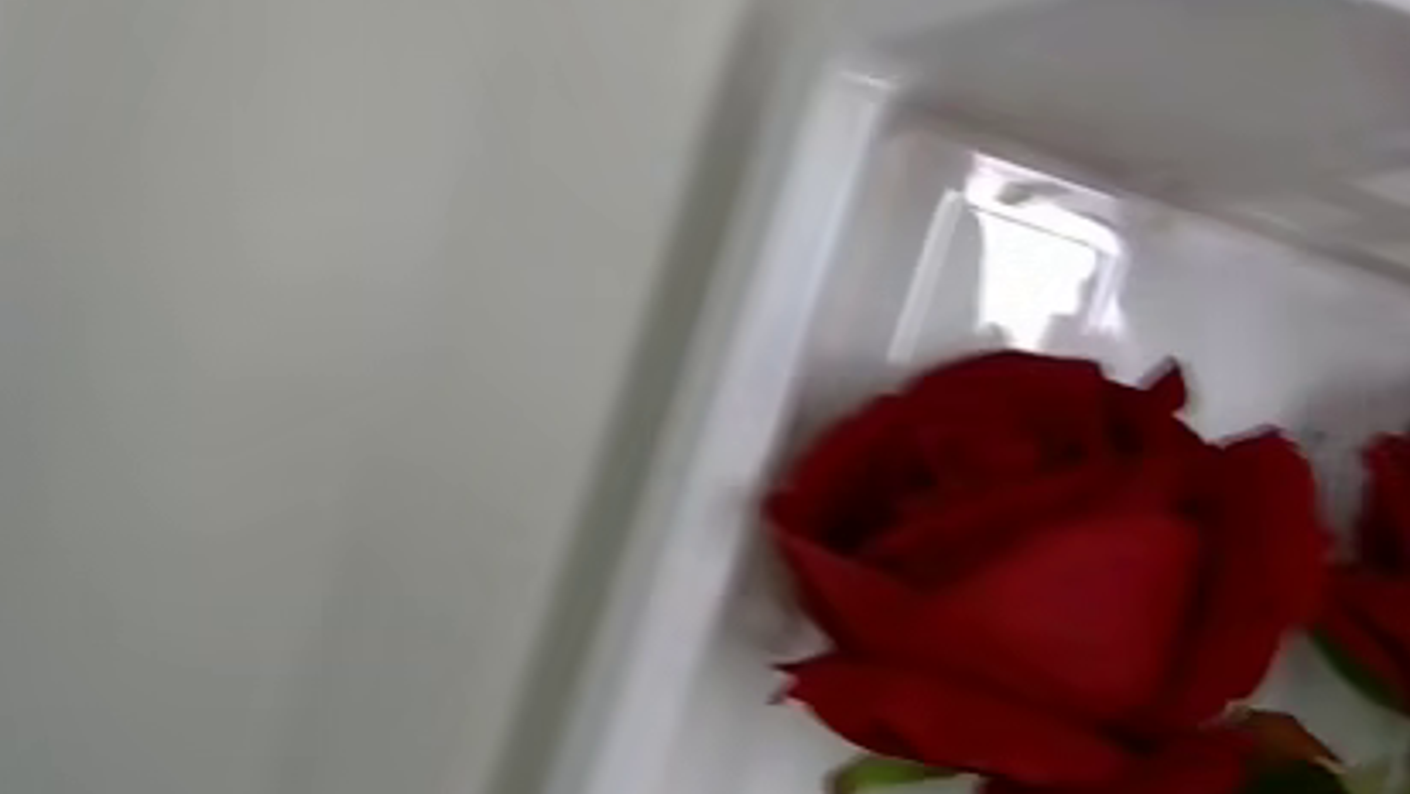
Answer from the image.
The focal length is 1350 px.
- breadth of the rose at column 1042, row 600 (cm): 7.5
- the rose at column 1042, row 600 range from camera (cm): 19.2
